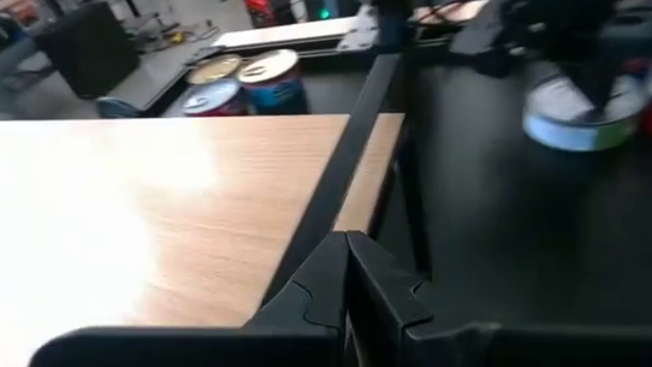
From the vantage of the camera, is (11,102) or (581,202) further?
(11,102)

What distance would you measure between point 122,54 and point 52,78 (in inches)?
26.06

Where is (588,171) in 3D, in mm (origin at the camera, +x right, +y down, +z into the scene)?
(219, -10, 330)

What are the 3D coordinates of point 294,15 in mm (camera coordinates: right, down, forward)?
(-222, -1160, 2667)

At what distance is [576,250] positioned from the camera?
0.281 meters

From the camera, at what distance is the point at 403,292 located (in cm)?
6.9

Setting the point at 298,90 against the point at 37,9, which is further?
the point at 37,9

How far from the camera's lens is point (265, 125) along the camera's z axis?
218mm

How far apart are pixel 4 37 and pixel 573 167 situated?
3831mm

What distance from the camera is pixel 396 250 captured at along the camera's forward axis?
31.8 cm

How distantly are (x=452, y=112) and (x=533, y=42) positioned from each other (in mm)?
152

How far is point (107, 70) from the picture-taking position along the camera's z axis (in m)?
3.300

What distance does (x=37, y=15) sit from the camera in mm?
2985

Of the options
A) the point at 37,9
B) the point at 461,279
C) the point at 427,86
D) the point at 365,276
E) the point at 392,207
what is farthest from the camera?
the point at 37,9

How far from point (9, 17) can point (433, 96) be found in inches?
145.49

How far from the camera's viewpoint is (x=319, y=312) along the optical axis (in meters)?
0.063

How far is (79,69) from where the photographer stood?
3.087m

